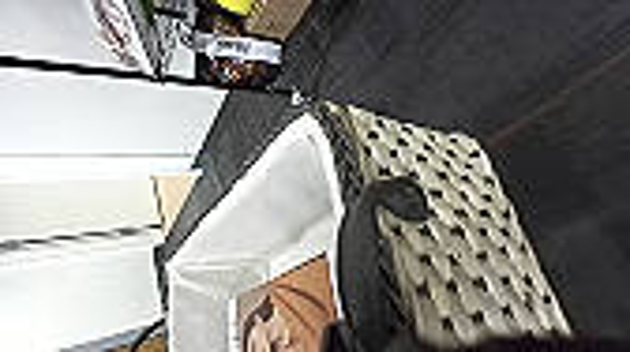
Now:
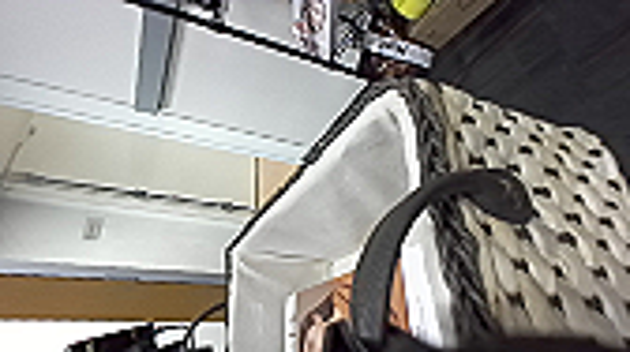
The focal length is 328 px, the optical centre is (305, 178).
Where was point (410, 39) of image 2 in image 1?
[250, 34]
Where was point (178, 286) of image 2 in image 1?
out of view
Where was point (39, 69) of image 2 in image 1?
out of view
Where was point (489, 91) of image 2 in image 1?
[348, 78]
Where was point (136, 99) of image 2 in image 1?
out of view
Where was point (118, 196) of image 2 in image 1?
out of view
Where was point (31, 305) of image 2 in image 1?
out of view
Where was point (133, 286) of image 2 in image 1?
out of view
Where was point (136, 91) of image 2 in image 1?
out of view
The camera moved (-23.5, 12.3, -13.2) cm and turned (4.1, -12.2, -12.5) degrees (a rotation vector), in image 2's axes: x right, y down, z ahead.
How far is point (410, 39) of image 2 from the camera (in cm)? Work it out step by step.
In image 1: (250, 34)
Lens distortion: small
Without the rotation = (250, 34) rotated by (-4.1, 12.2, 12.5) degrees = (349, 61)
Parallax in x = 349 - 410 = -61 px
Pixels from centre = 349 - 305 = 44 px
Depth = (focal length · move right - pixels from centre · move ahead) / parallax = (328 · (-23.5) - 44 · (-13.2)) / (-61) = (-7708 - (-580.8)) / (-61) = -7127.2 / (-61) = 116.8 cm
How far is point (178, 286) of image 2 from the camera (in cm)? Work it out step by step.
In image 1: out of view, so can't triangulate
Depth ≈ 137.6 cm
